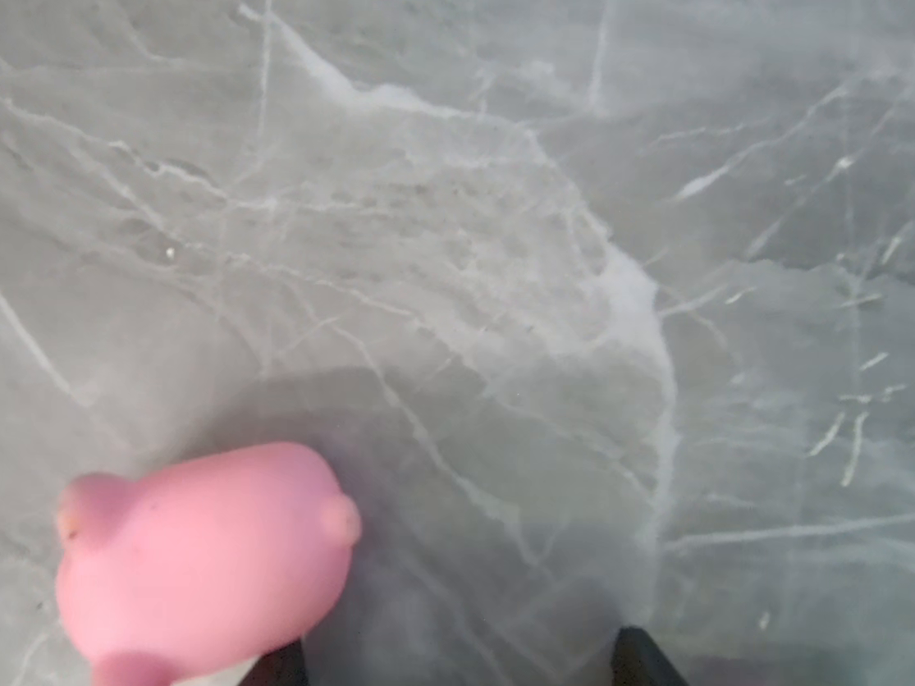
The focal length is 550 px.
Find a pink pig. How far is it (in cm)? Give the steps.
Position in the image: (207, 555)
Edge pixels: (148, 476), (255, 655)
Size in pixels = √((255 − 148)² + (655 − 476)²) = 209 px
Actual size ≈ 3.0 cm
Depth = focal length × actual size / size in pixels = 550 × 3.0 / 209 = 7.9 cm
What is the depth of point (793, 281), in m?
0.106
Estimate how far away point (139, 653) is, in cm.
7.8
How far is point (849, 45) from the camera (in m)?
0.112
